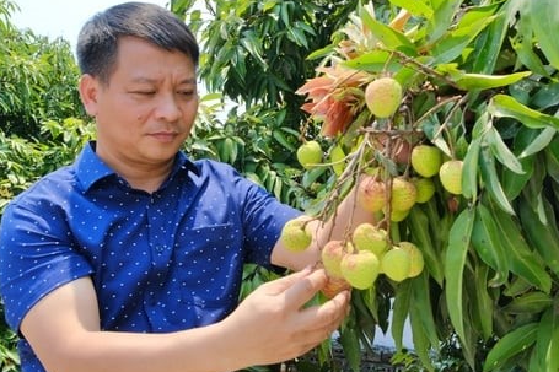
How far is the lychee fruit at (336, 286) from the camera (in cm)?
85.3
